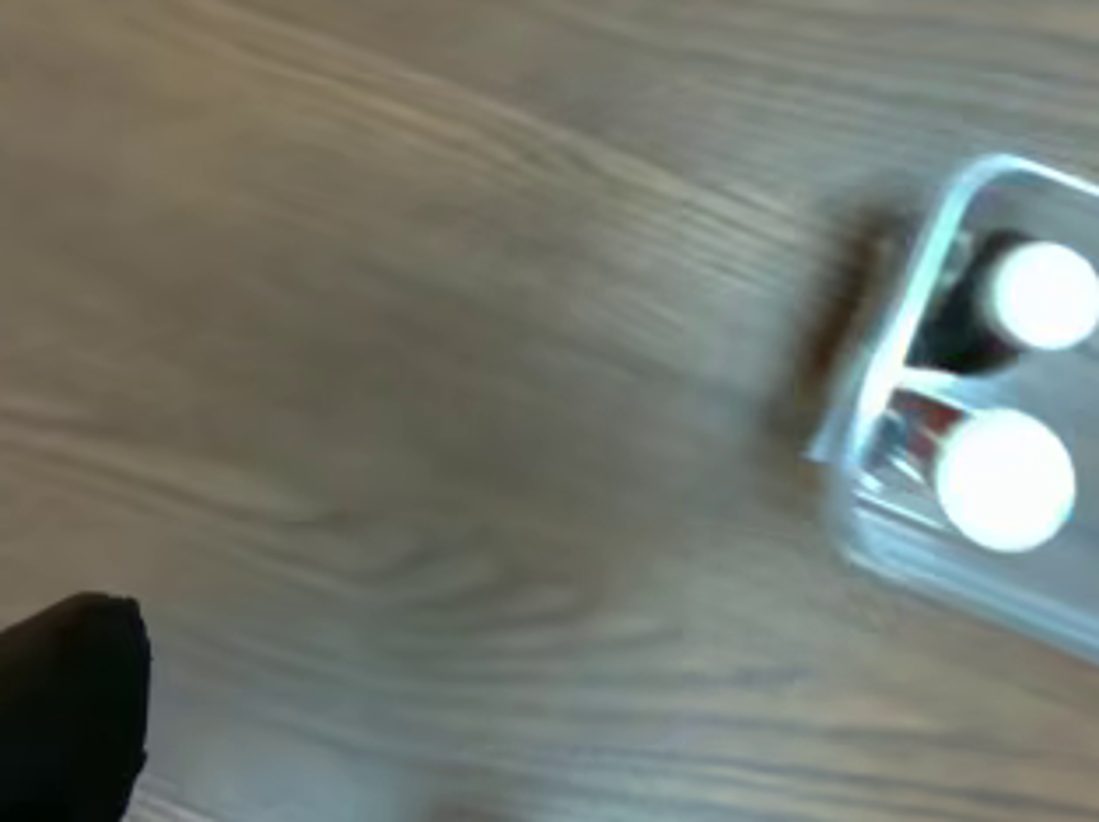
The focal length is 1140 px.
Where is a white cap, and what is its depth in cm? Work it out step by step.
Pixel: (1006, 484)
Edges: (1004, 411), (1004, 550)
Apparent span = 550 - 411 = 139 px
Actual span ≈ 3.6 cm
Depth = focal length · actual span / apparent span = 1140 · 3.6 / 139 = 29.5 cm
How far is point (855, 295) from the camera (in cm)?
43.6
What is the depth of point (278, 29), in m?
0.426
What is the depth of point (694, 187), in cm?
43.4
